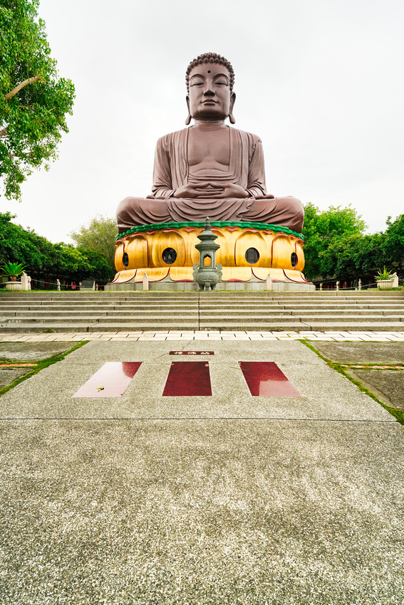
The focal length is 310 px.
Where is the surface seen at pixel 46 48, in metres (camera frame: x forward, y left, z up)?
(10.74, 5.34, 8.76)

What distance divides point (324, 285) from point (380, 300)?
31782mm

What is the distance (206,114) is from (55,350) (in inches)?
723

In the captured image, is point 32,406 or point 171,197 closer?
point 32,406

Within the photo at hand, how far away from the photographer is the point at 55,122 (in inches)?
444

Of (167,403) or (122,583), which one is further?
(167,403)

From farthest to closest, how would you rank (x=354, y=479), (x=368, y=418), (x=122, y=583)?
(x=368, y=418) > (x=354, y=479) > (x=122, y=583)

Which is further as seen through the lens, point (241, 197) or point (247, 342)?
point (241, 197)

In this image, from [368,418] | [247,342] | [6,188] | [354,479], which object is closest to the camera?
[354,479]

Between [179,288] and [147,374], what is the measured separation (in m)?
12.9

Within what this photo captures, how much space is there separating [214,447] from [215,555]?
767 millimetres

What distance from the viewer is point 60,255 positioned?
102 feet

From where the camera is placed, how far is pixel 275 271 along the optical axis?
17.4 meters

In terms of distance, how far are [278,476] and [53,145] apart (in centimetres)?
1443

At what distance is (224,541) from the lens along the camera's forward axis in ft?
3.98

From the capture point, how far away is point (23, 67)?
1080cm

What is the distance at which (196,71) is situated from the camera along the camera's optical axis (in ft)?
59.7

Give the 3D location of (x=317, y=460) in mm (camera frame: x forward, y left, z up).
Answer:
(1760, -650, -889)

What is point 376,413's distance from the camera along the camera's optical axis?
2.40 meters

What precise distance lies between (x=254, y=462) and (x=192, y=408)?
0.87m

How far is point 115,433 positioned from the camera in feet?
6.89

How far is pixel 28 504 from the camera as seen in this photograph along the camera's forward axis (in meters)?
1.42

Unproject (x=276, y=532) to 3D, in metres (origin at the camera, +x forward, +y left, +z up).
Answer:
(1.25, -0.30, -0.92)
